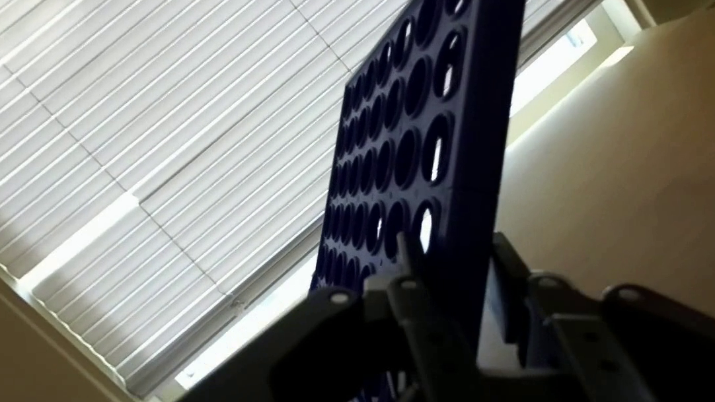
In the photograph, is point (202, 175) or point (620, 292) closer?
point (620, 292)

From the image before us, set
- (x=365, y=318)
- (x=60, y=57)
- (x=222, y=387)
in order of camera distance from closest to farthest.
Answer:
(x=222, y=387) → (x=365, y=318) → (x=60, y=57)

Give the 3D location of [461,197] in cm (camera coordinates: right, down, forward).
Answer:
(3.0, -0.1, 13.8)

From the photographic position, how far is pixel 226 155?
26.22 inches

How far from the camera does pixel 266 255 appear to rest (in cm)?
69.3

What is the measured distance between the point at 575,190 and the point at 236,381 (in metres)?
0.418

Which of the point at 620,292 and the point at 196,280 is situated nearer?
the point at 620,292

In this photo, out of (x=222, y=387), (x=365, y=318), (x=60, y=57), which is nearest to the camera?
(x=222, y=387)

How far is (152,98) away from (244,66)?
0.125 m

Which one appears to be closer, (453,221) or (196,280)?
(453,221)

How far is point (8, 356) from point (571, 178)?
0.693 metres

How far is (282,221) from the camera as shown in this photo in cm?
69.0

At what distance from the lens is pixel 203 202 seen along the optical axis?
26.36 inches

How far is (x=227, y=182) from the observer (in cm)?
67.1

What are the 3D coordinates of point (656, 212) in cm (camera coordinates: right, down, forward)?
(20.8, 0.8, 33.4)

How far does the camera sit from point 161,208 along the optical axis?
26.04 inches

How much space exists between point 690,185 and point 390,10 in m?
0.465

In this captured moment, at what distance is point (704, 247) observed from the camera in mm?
275

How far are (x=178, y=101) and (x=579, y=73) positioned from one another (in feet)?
1.987

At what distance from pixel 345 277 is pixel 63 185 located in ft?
1.800

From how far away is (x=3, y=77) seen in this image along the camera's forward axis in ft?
1.996

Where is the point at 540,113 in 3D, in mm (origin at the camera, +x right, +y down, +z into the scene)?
(290, -138, 762)

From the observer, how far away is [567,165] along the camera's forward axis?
500 millimetres
